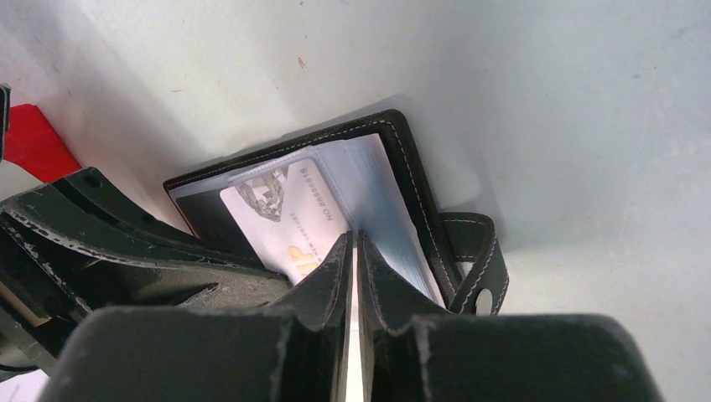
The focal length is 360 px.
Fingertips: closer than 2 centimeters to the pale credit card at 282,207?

no

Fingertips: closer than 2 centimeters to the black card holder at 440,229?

no

